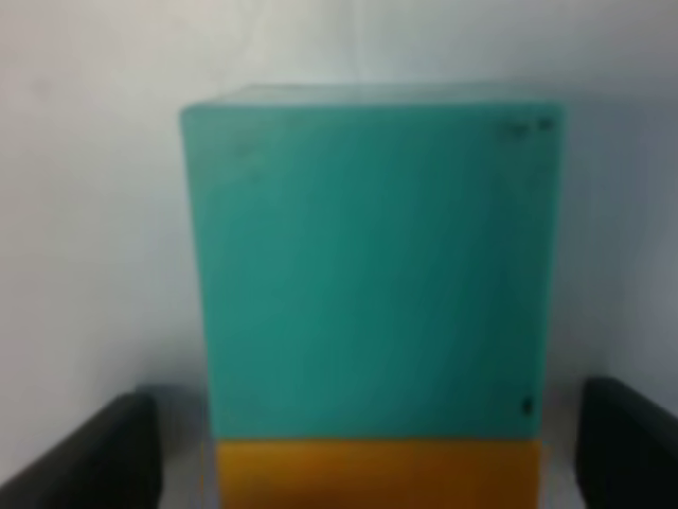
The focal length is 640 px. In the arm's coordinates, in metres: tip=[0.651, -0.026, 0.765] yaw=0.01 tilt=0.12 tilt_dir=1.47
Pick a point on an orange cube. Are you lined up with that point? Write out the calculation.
Orange cube: pixel (375, 475)
Where the gripper would land: (354, 416)
Error right in the picture ≈ 0.001 m
Error up in the picture ≈ 0.007 m (measured parallel to the ground, though from here the point appears below the landing spot)
Picture right, in the arm's axes = (cos(yaw), sin(yaw)) = (cos(0.01), sin(0.01)) = (1.000, 0.010)
Picture up, in the arm's axes = (-sin(yaw), cos(yaw)) = (-0.010, 1.000)
Move = error right × picture right + error up × picture up = 0.001 × (1.000, 0.010) + 0.007 × (-0.010, 1.000) = (0.001, 0.007) m
Goal = tip + move = (0.651, -0.026) + (0.001, 0.007) = (0.652, -0.019) m
Length of the move = √(0.001² + 0.007²) = 0.007 m
Lined up (within 0.02 m)? 0.007 < 0.02, so yes
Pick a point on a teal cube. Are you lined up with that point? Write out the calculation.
Teal cube: pixel (371, 266)
Where the gripper would land: (354, 416)
Error right in the picture ≈ -0.001 m
Error up in the picture ≈ 0.037 m
Picture right, in the arm's axes = (cos(yaw), sin(yaw)) = (cos(0.01), sin(0.01)) = (1.000, 0.010)
Picture up, in the arm's axes = (-sin(yaw), cos(yaw)) = (-0.010, 1.000)
Move = error right × picture right + error up × picture up = -0.001 × (1.000, 0.010) + 0.037 × (-0.010, 1.000) = (-0.001, 0.037) m
Goal = tip + move = (0.651, -0.026) + (-0.001, 0.037) = (0.650, 0.011) m
Length of the move = √((-0.001)² + 0.037²) = 0.037 m
Lined up (within 0.02 m)? 0.037 ≥ 0.02, so no
